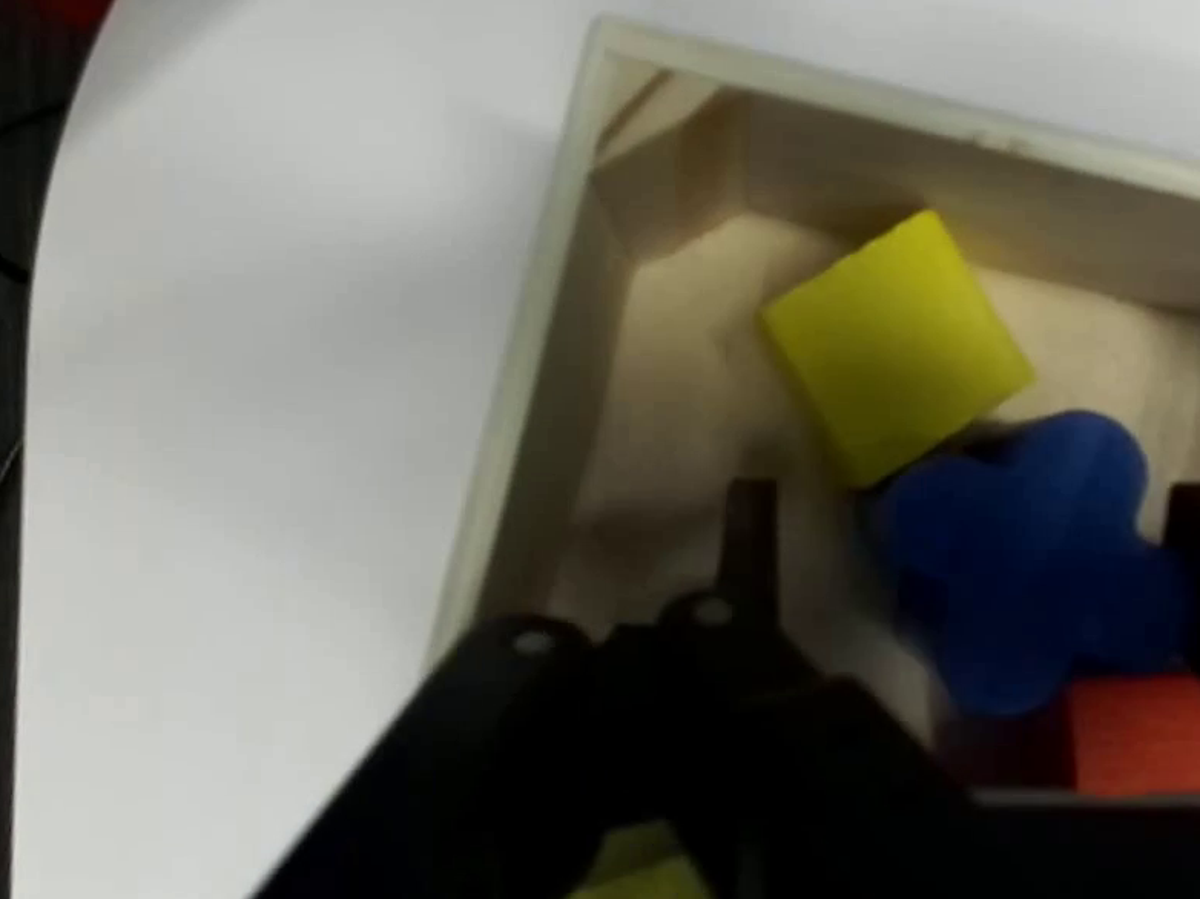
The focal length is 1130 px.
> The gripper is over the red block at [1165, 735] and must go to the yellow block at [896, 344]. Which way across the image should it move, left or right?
Left.
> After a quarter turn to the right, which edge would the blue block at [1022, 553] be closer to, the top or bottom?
Bottom.
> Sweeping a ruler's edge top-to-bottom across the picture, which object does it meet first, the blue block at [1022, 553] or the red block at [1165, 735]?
The blue block.
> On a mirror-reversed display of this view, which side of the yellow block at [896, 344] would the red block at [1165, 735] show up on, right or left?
Left.
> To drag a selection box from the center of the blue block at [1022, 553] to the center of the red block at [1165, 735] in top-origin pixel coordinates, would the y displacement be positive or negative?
Positive.
